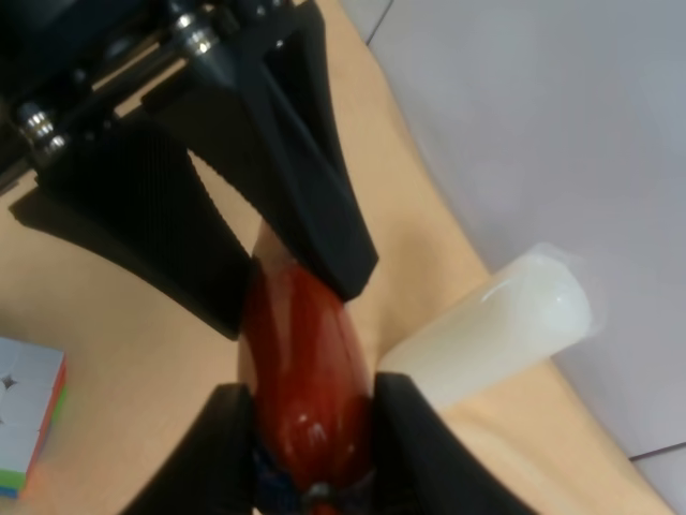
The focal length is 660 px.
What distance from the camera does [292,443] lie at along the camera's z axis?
3.95 inches

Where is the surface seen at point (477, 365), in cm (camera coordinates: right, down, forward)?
(6.0, 4.4, 30.7)

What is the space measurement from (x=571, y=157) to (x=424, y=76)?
5.12 inches

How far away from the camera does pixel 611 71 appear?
14.21 inches

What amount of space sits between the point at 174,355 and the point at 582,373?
0.284 m

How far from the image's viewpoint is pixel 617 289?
16.38 inches

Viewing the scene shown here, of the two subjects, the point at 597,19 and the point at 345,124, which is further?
the point at 345,124

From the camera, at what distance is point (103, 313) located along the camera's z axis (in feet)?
1.154

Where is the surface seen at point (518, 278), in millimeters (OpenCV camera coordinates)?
(72, 3, 280)

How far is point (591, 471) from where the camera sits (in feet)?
1.500

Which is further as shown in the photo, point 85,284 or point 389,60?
point 389,60

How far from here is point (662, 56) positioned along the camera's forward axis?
336 mm

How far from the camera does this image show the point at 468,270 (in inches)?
18.29

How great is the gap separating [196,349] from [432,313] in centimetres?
15.6

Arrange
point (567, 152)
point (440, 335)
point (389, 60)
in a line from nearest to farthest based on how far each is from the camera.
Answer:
point (440, 335), point (567, 152), point (389, 60)

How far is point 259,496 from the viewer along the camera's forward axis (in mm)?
106

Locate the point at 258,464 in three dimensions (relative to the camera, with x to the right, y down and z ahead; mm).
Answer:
(-14, 31, 105)

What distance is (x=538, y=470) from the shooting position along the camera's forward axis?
0.440m

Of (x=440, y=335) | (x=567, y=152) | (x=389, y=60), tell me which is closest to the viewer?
(x=440, y=335)

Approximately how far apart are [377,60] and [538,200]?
0.174 meters

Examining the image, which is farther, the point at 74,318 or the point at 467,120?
the point at 467,120

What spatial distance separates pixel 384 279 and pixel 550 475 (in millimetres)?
172

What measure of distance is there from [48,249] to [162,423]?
0.111 meters
